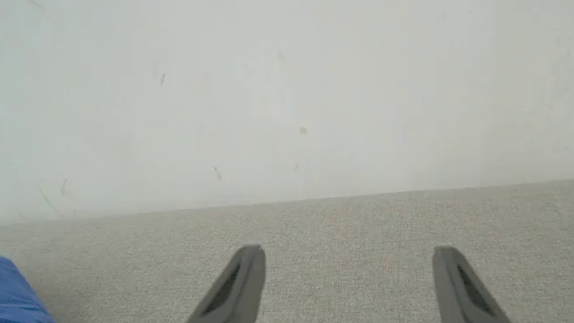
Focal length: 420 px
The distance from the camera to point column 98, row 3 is 503 millimeters.
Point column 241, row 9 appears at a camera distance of 475 millimeters.
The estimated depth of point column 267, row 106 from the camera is 520 millimeters.
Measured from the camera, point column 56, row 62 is 546 millimeters away.
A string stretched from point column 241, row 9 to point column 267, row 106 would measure 108 millimeters.
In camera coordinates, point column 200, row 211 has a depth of 471 millimeters.
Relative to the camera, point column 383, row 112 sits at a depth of 494 millimeters.
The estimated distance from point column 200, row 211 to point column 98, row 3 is 249 millimeters.
